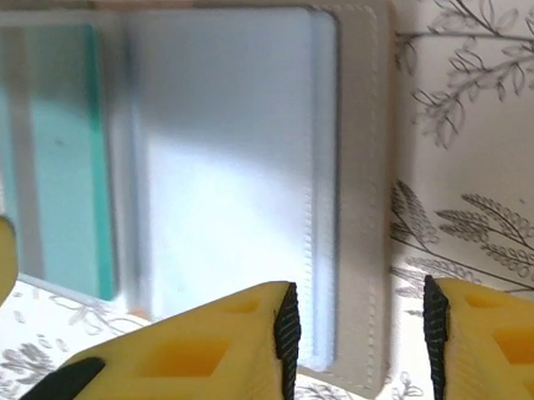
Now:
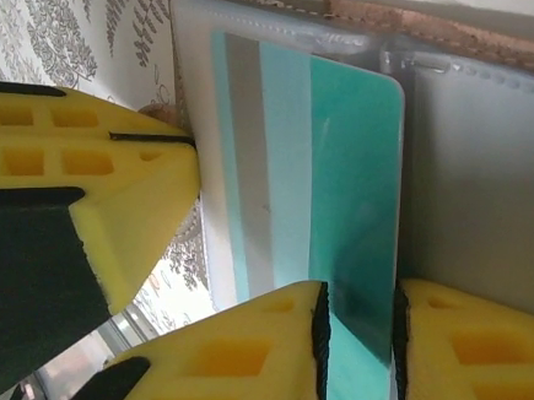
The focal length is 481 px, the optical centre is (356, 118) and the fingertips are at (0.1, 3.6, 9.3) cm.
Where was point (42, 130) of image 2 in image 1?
out of view
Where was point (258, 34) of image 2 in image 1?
[32, 24]
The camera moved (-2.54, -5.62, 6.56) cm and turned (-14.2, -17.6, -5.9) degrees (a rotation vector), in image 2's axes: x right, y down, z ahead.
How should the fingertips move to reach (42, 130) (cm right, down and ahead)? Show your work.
Match in image 1: out of view, so can't triangulate
Depth ≈ 10.9 cm
Right of the camera = (x − centre x) × depth / focal length = (42 − 356) × 10.9 / 481 = -7.1 cm
Down from the camera = (y − centre y) × depth / focal length = (130 − 118) × 10.9 / 481 = 0.3 cm
Offset = (right, down, depth) − fingertips = (-7.1, 0.3, 10.9) − (0.1, 3.6, 9.3) = (-7.2, -3.3, 1.6) cm
Is that point where the fingertips would close? no
